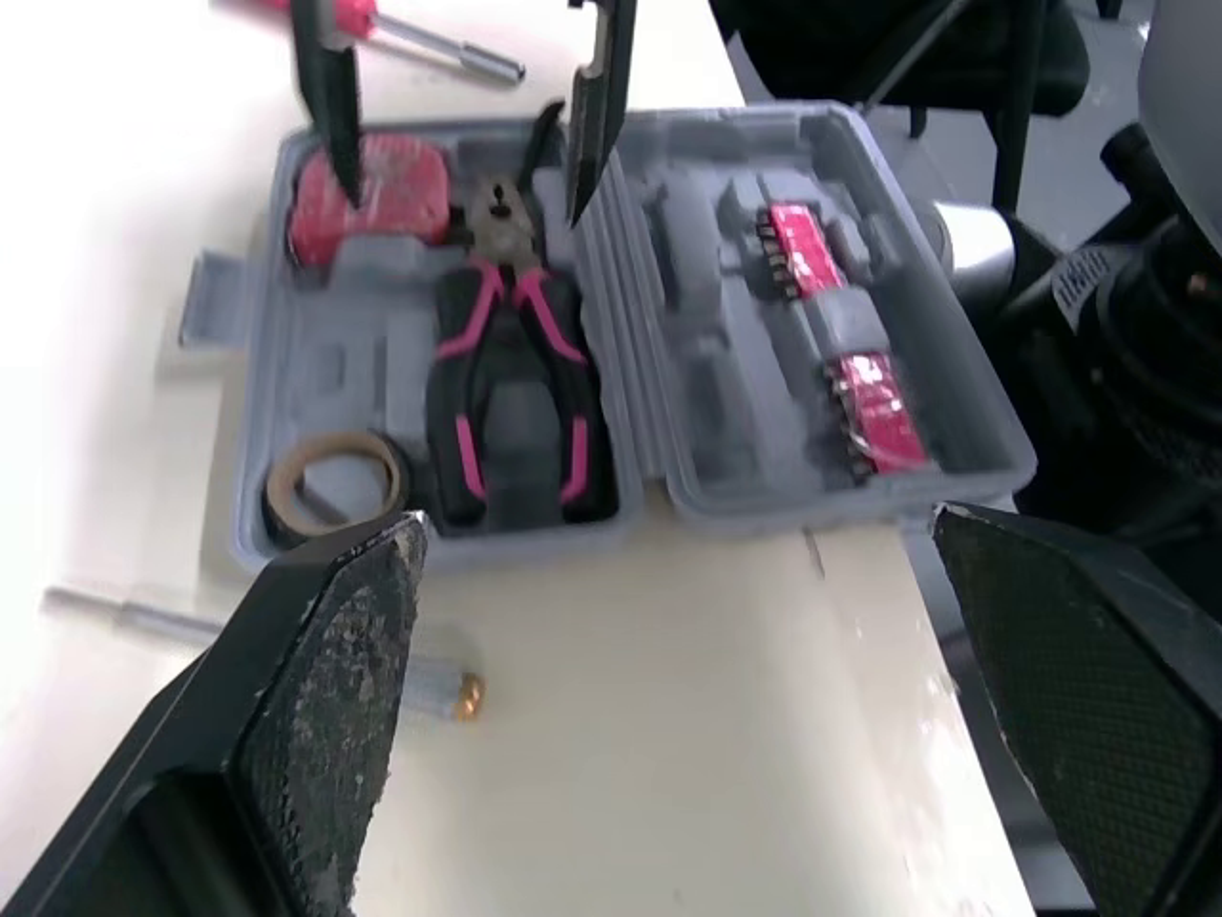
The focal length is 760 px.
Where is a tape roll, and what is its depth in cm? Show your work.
Pixel: (291, 526)
Edges: (264, 504), (404, 458)
Span in pixels = √((404 − 264)² + (504 − 458)²) = 147 px
True span ≈ 4.0 cm
Distance from the camera = focal length × true span ÷ span in pixels = 760 × 4.0 ÷ 147 = 20.7 cm
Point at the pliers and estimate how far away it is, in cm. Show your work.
Pixel: (506, 314)
Edges: (435, 363), (582, 342)
Span in pixels = √((582 − 435)² + (363 − 342)²) = 148 px
True span ≈ 4.8 cm
Distance from the camera = focal length × true span ÷ span in pixels = 760 × 4.8 ÷ 148 = 24.6 cm
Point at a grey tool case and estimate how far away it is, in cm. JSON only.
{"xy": [718, 405], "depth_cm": 24.8}
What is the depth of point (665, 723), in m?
0.204
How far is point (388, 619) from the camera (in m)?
0.087
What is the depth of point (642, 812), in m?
0.192
